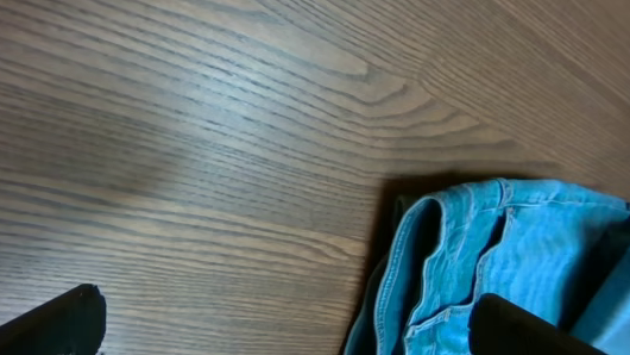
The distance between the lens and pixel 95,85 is 18.6 centimetres.
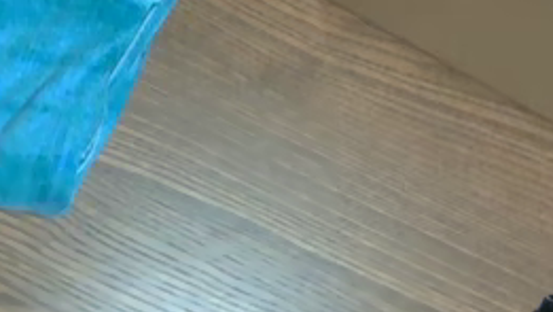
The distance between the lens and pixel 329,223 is 43.6 centimetres.
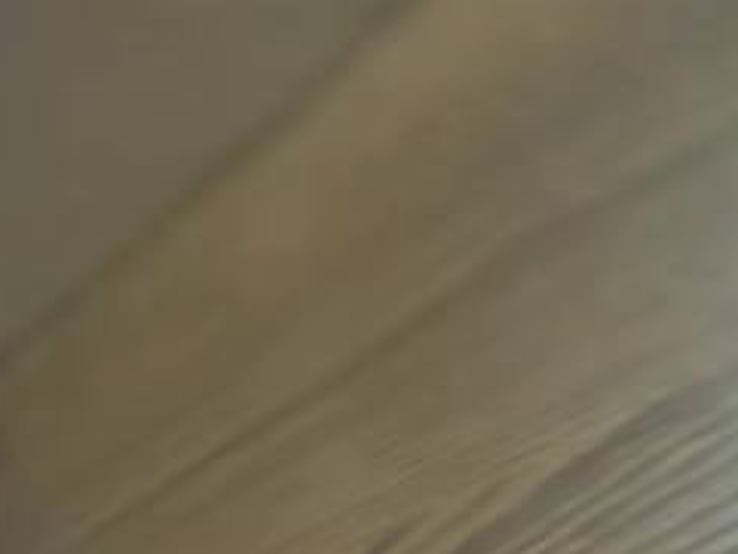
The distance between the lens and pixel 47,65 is 52.0 centimetres.
